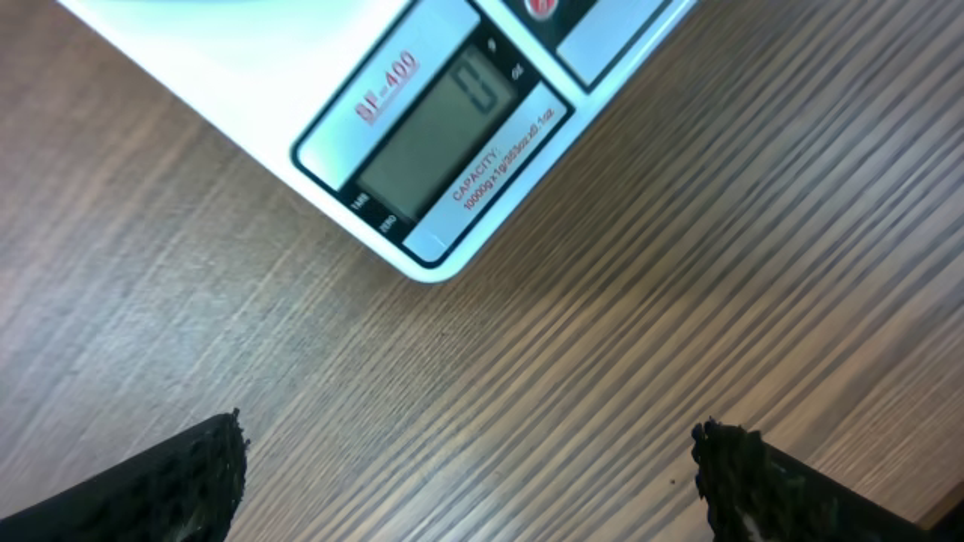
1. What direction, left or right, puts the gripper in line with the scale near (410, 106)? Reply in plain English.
I'd say left.
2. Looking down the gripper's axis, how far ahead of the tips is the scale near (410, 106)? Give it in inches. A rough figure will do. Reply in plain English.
It's 3 inches.
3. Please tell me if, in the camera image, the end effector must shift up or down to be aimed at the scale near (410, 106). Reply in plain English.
Up, in the image.
